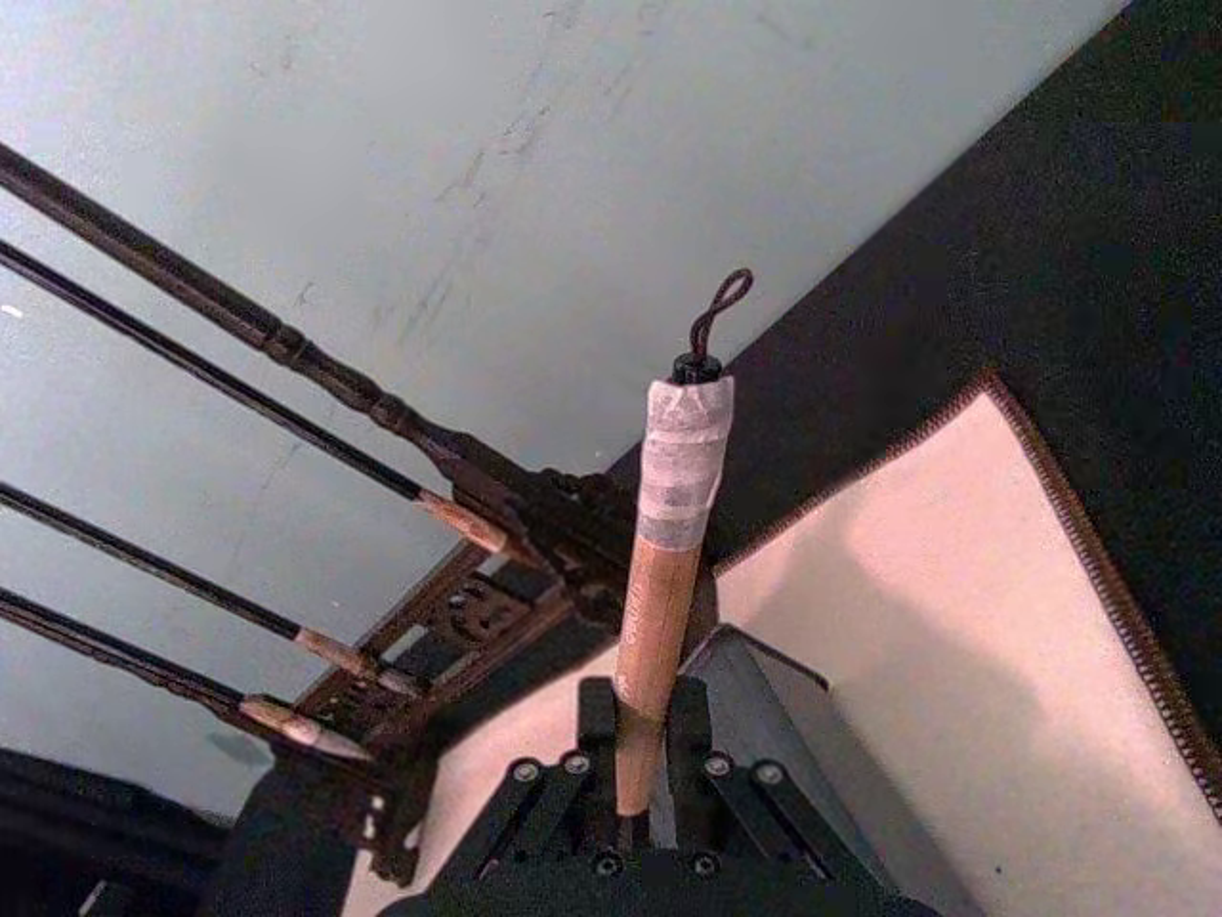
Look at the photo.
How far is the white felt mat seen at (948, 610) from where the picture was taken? 23.0 cm.
